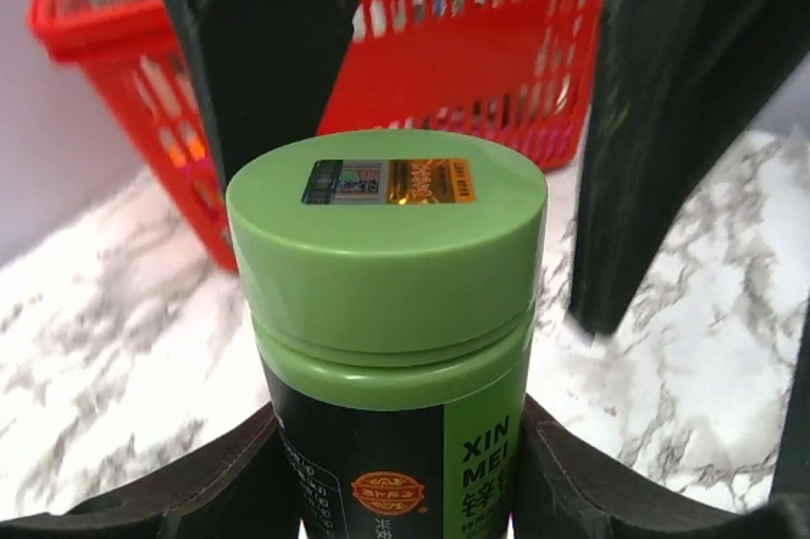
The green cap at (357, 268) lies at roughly 0.07 m from the camera.
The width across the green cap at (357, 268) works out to 0.04 m.
